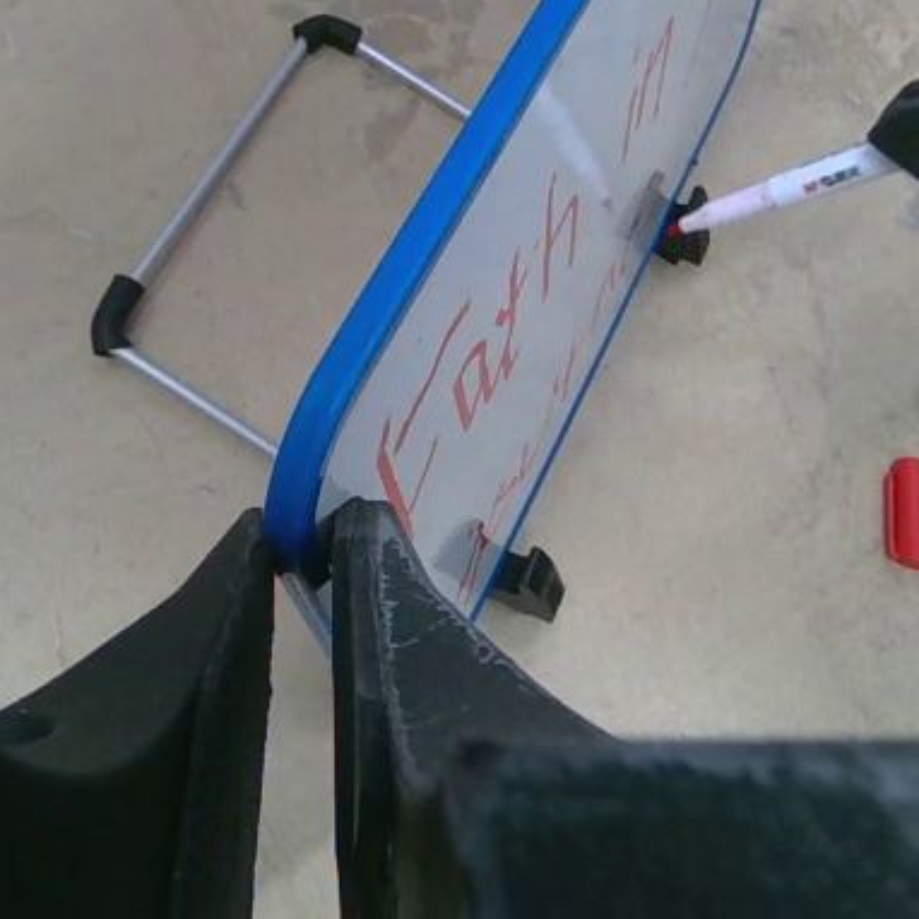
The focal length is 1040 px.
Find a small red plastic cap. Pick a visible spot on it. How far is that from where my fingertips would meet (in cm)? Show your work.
Where the fingertips would meet: pixel (321, 521), depth ≈ 14.8 cm
Small red plastic cap: pixel (910, 552), depth ≈ 38.1 cm
Forward = object depth - fingertip depth = 38.1 - 14.8 = 23.3 cm
Right of the fingertips ≈ 20.6 cm
Down from the fingertips ≈ 5.0 cm
Distance = sqrt(forward^2 + right^2 + down^2) = sqrt(23.3^2 + 20.6^2 + 5.0^2) = 31.5 cm
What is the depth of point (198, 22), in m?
0.37
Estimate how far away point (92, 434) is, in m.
0.32
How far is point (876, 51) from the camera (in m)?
0.46
